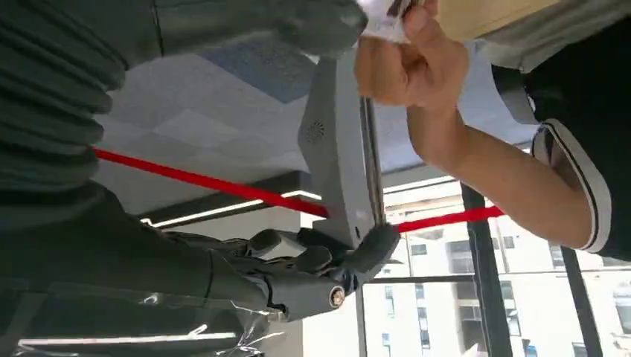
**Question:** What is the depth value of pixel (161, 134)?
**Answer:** about 2.63 meters

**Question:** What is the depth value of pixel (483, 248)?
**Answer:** about 2.87 meters

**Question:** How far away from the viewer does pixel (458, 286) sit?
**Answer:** about 3.09 meters

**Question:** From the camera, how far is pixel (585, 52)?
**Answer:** about 0.62 meters

